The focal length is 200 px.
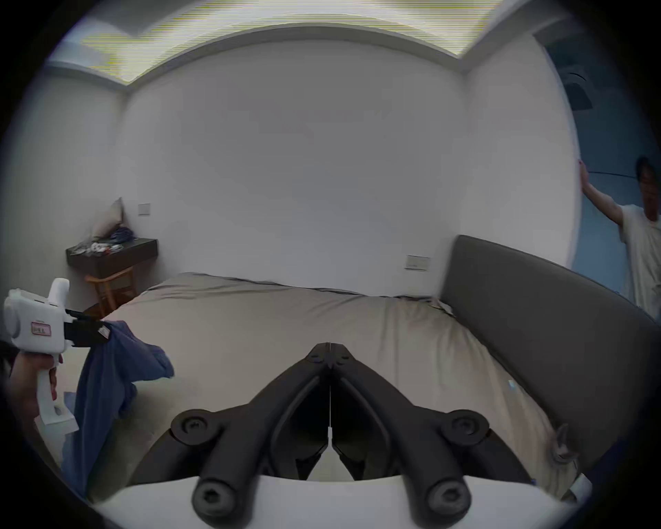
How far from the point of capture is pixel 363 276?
50.14 inches

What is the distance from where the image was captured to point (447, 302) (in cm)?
118.6

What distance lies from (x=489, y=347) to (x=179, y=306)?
161.0 cm

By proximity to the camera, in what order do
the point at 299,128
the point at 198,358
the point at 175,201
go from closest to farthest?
the point at 198,358 → the point at 299,128 → the point at 175,201

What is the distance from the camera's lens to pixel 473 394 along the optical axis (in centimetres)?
48.2

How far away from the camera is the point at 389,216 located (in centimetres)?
116.7

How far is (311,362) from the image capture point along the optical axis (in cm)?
8.9

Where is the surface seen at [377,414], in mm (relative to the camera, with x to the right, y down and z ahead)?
(16, 52, 54)

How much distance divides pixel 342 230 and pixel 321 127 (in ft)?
2.169

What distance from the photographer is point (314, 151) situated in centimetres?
104.7

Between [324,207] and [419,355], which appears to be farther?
[324,207]

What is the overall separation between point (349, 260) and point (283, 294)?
1.513 feet

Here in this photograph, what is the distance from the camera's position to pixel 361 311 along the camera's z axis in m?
1.065

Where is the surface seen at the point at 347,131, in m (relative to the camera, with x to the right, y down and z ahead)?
(0.104, -0.816, 1.011)

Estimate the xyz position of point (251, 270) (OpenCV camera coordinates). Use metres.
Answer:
(-0.533, 0.036, 1.246)

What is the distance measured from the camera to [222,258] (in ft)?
4.002

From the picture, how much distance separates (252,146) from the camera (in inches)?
40.18

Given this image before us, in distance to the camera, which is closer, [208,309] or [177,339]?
[177,339]

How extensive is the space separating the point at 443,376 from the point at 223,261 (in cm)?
140.3

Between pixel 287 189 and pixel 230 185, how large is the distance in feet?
1.281

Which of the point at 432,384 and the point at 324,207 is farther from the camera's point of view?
the point at 324,207

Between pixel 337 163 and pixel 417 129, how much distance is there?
601 millimetres

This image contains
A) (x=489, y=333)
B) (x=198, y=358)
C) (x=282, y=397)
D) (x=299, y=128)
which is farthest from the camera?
(x=299, y=128)
